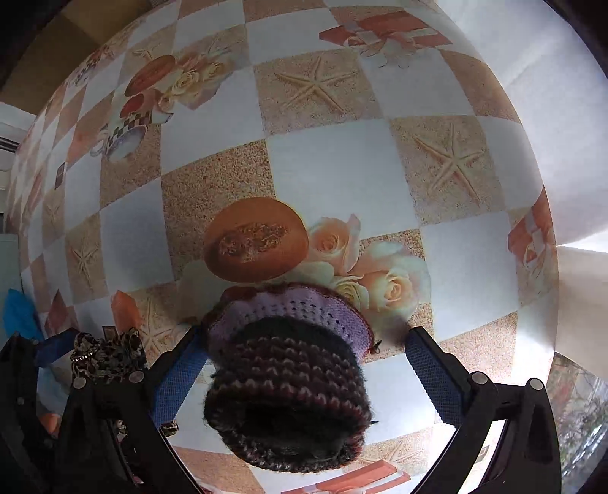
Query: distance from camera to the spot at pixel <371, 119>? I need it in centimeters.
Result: It's about 10.6cm away.
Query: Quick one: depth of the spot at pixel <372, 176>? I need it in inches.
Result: Maybe 4.2in.
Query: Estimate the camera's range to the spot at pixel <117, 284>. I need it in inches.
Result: It's roughly 4.6in from the lens.
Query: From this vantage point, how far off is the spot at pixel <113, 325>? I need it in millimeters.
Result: The camera is 119mm from the spot at pixel <113, 325>.
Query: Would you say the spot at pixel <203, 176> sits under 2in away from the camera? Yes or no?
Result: No.
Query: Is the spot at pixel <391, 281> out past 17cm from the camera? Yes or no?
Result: No.
